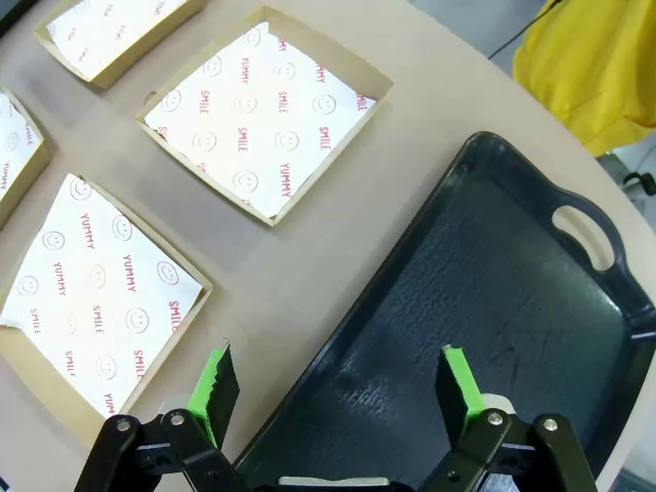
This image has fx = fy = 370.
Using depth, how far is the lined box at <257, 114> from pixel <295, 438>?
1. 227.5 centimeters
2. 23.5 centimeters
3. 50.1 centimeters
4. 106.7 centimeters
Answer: 2
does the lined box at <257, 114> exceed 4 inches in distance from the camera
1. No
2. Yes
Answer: 2
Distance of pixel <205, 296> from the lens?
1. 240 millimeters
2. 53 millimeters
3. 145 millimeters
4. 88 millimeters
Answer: 1
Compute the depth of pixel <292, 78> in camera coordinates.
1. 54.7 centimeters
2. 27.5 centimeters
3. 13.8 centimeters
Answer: 2
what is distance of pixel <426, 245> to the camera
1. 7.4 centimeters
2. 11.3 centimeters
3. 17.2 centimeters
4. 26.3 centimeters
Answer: 4
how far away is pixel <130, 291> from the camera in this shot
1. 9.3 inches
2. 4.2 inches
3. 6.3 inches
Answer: 1
